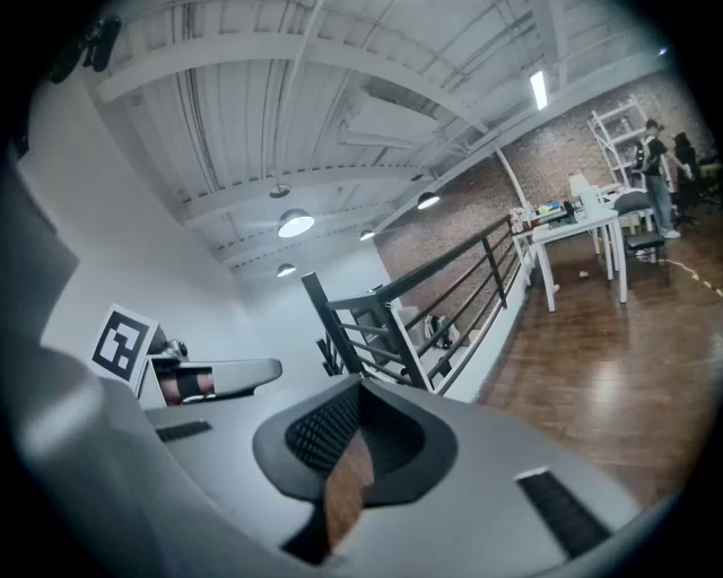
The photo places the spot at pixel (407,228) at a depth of 5.90m.
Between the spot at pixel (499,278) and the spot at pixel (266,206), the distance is 3.84m.
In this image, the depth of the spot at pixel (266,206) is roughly 2.88m.
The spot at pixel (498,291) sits 1.50m from the camera.
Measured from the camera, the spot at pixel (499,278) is 1.47m away.
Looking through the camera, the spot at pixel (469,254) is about 4.46m away.
